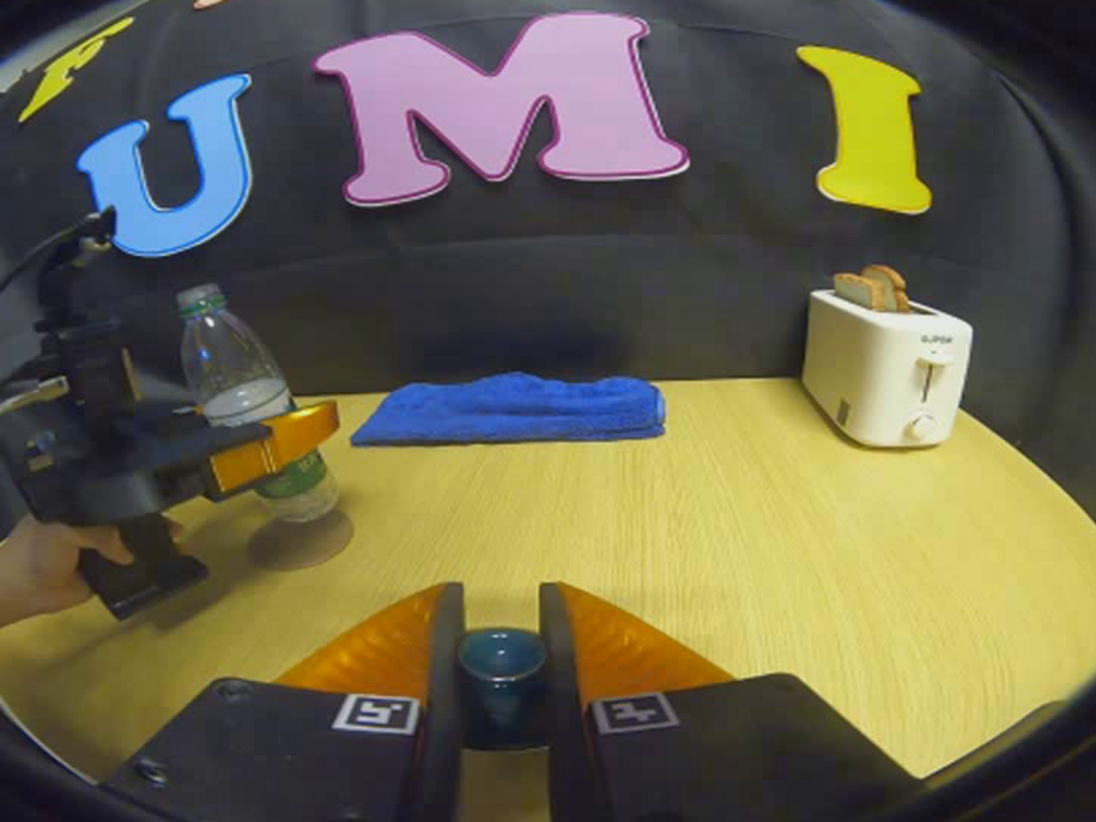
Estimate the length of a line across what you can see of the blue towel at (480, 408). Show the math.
Real size ≈ 37.1 cm
Edges: (376, 411), (664, 404)
Apparent size = √((664 − 376)² + (411 − 404)²) = 288 px
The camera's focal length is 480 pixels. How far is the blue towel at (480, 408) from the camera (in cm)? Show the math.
Distance from the camera = focal length × real size / apparent size = 480 × 37.1 / 288 = 61.8 cm
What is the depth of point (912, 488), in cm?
33.2
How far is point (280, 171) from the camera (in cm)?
49.6
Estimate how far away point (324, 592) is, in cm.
33.6
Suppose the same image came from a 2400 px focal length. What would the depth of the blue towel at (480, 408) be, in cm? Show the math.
Distance from the camera = focal length × real size / apparent size = 2400 × 37.1 / 288 = 309.2 cm
